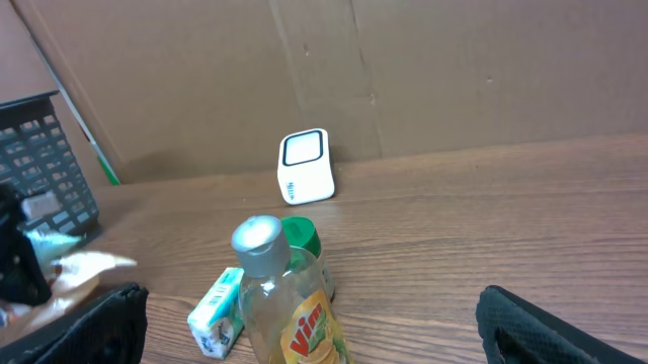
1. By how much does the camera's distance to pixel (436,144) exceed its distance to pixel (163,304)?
18.4 cm.
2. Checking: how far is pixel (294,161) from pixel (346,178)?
10.7 cm.
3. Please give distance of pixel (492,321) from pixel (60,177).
73.0 cm.
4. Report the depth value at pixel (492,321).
8.7 cm.
